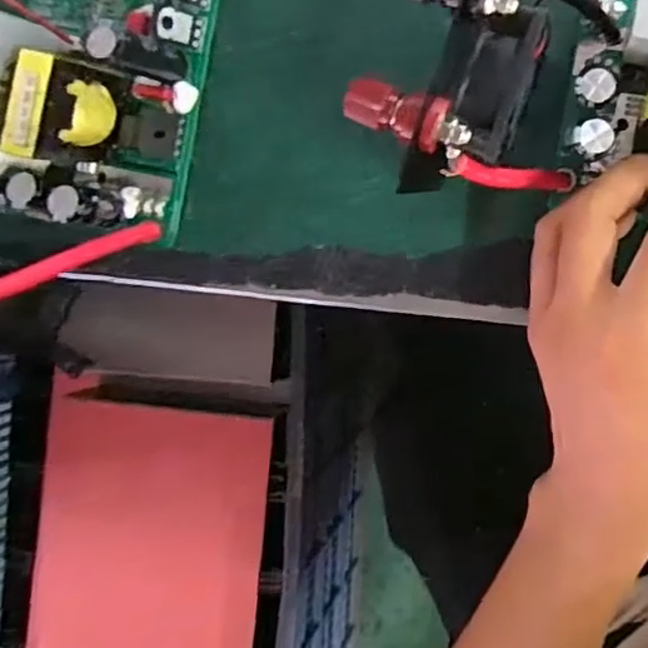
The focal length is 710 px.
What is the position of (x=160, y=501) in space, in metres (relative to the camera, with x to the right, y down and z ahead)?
(-0.210, 0.232, 1.123)

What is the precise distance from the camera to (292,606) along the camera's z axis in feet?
2.921

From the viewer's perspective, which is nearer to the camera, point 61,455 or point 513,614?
point 513,614

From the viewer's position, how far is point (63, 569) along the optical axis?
3.456 feet

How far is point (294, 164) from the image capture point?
1.102 ft

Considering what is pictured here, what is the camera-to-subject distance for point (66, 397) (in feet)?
3.294

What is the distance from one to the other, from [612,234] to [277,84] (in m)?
0.171

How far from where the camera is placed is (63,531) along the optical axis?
1042mm

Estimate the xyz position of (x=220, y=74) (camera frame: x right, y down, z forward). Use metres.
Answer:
(-0.048, -0.119, 0.338)

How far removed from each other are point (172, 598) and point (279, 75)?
972 mm

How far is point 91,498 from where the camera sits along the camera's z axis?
3.489ft

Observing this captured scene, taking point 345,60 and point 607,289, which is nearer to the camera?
point 607,289

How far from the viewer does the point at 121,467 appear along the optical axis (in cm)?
107.9

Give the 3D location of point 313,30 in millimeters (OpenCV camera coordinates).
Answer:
(-5, -136, 319)

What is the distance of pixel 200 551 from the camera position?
1170 millimetres

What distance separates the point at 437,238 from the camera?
33.0 centimetres

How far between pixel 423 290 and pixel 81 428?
78.3 centimetres

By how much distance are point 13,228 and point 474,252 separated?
272 millimetres

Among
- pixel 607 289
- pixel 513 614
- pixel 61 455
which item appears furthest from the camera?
pixel 61 455

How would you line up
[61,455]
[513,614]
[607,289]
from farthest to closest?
1. [61,455]
2. [513,614]
3. [607,289]

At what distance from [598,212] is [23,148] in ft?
0.759
